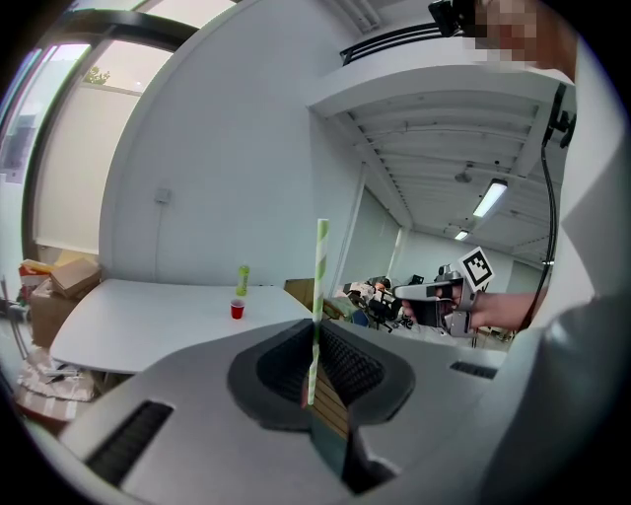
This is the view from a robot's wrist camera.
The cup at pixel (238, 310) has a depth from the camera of 0.59 m.
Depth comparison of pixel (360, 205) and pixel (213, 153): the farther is pixel (360, 205).
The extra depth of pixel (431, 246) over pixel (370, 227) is 1.53 m.
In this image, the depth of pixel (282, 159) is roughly 1.04 m.
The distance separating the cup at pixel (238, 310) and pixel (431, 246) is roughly 5.76 m.
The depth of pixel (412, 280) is 4.65 m.
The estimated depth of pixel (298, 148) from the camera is 1.11 m.
